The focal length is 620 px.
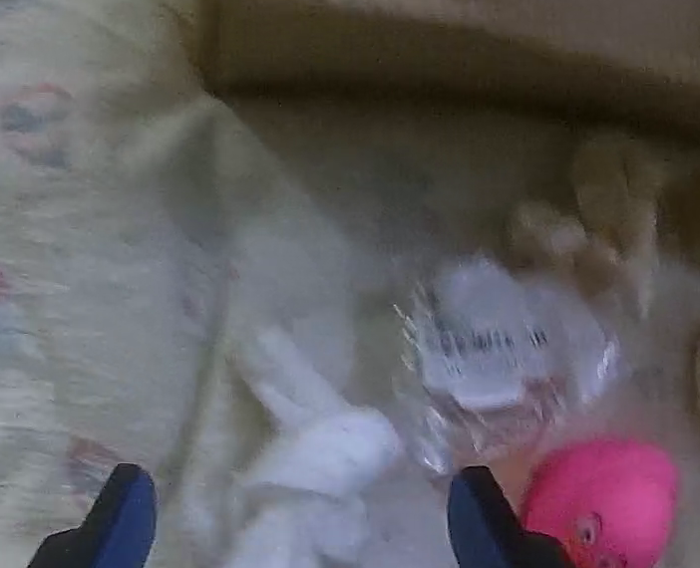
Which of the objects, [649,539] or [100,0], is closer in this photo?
[649,539]

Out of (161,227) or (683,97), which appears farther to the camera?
(161,227)

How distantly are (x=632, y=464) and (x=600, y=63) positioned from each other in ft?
0.358

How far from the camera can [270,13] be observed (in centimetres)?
9.2

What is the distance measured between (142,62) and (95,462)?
0.360 feet

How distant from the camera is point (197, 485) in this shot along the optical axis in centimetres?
13.6

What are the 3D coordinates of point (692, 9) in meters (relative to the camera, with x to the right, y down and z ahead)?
(0.144, -0.115, 0.209)

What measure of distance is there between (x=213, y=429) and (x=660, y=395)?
0.141 meters

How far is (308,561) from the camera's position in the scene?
11.5 centimetres

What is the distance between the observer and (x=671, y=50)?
20.6 centimetres

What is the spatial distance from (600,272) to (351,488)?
0.088 m

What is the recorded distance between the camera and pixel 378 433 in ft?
0.437

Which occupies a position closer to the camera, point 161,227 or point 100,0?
point 161,227

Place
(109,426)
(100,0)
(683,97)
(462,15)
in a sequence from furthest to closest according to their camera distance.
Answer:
(100,0) → (109,426) → (683,97) → (462,15)

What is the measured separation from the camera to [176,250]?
14.5 centimetres

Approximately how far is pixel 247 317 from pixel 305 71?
6.1 centimetres

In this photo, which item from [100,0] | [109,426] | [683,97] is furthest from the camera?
[100,0]

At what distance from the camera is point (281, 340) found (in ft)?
0.466

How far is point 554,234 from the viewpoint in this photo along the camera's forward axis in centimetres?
15.6

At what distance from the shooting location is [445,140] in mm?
172

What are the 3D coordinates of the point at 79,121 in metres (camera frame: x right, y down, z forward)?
(-0.069, -0.043, 0.143)

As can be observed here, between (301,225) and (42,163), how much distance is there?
69 millimetres

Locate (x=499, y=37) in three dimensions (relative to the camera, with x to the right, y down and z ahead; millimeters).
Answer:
(26, -42, 97)
